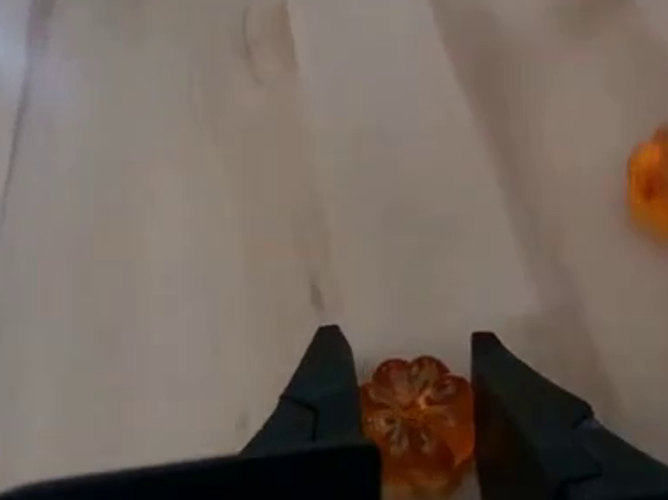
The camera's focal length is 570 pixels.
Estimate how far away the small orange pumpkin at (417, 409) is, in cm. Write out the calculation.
Actual size ~ 2.4 cm
Edges: (414, 360), (424, 499)
Apparent size = sqrt((424 - 414)**2 + (499 - 360)**2) = 139 px
Distance from the camera = focal length * actual size / apparent size = 570 * 2.4 / 139 = 9.8 cm
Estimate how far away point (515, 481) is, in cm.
7.3
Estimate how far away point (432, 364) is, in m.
0.11
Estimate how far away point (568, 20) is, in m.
0.15
